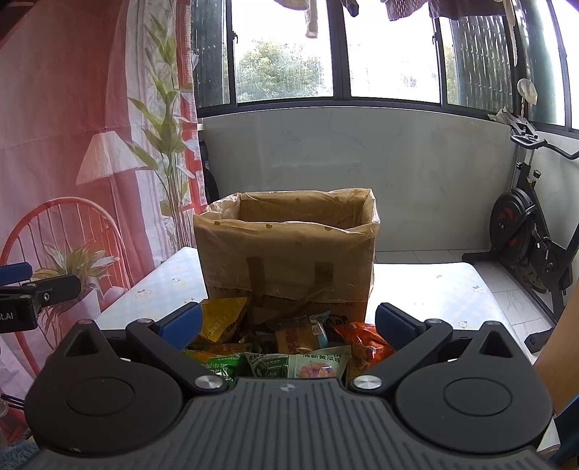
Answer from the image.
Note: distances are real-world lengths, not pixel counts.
If I drew a straight line from the spot at pixel column 455, row 154 to the spot at pixel column 205, row 20, how long would it be? No need to be exact. Don't use digits. -> Two hundred two centimetres
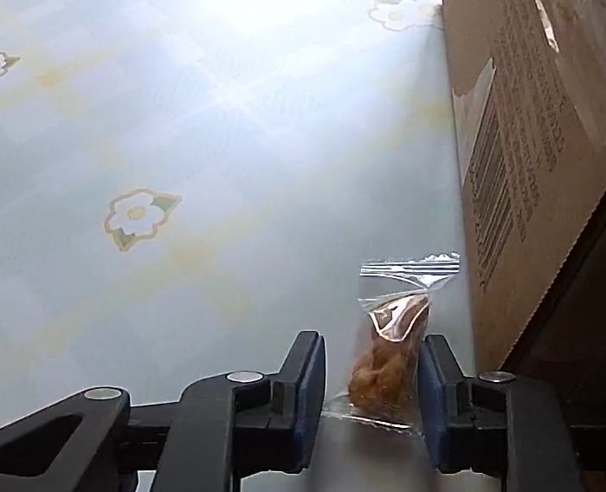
If I drew a straight line from the spot at pixel column 274, row 286 to the spot at pixel column 35, row 176, how long would it be? No need to be exact. Don't use digits. -> Ten centimetres
